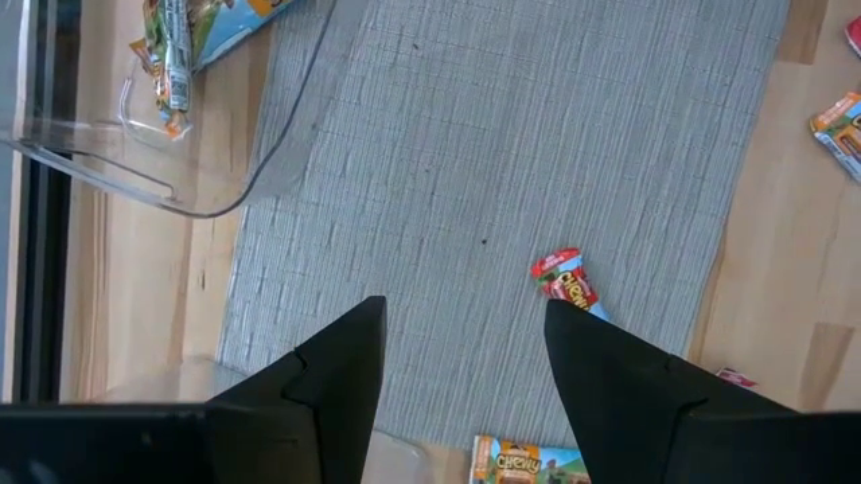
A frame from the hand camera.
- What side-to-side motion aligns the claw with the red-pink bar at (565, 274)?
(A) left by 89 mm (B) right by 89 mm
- B
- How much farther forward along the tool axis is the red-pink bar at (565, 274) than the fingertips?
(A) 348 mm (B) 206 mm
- B
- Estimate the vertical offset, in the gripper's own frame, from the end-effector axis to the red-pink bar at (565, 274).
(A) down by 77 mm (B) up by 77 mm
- A
